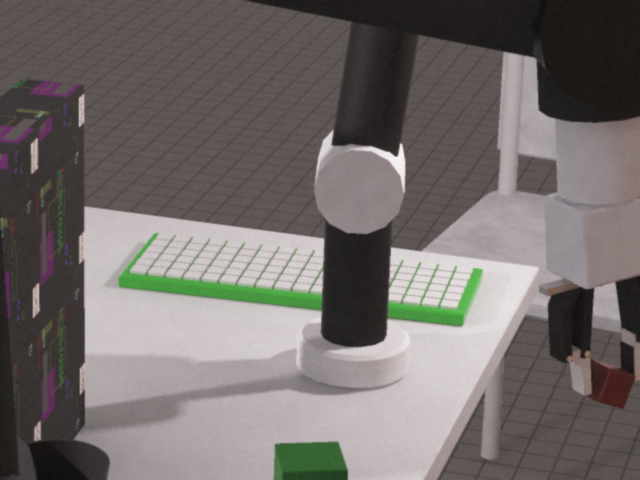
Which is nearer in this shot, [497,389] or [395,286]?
[395,286]

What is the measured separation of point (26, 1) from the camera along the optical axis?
633.0 centimetres

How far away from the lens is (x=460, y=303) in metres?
2.350

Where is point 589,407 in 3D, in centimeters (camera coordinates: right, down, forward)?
(46.4, 28.8, 402.1)

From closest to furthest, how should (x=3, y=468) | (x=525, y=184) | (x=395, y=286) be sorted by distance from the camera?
(x=3, y=468) → (x=395, y=286) → (x=525, y=184)

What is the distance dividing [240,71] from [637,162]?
4.218 m

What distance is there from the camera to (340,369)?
217.2cm

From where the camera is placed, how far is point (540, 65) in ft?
5.244

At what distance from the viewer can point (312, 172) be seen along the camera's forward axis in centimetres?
510.8

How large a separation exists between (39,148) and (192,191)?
3.093 metres

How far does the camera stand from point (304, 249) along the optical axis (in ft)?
8.093

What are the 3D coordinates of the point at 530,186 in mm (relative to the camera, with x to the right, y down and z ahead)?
(457, -116, 5070)

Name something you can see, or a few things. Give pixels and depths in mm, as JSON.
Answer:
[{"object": "keyboard", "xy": [291, 277], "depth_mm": 2392}]

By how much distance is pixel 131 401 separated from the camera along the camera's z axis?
2141 millimetres

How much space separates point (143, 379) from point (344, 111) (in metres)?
0.318

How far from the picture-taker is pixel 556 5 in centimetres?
152.7

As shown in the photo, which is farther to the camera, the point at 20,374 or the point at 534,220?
the point at 534,220

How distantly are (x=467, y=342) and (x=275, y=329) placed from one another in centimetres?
19.0
